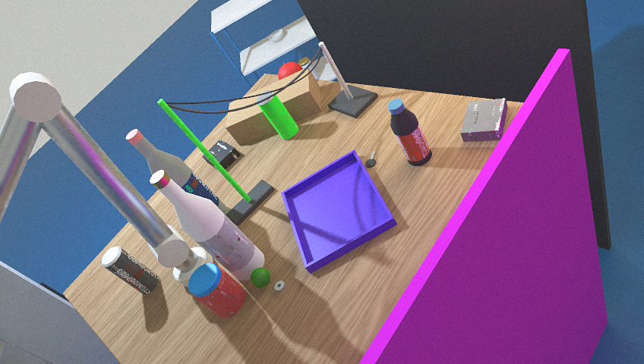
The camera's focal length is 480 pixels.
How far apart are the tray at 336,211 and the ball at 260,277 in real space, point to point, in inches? Estimated: 8.1 in.
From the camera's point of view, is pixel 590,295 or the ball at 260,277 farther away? Pixel 590,295.
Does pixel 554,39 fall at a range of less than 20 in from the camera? No
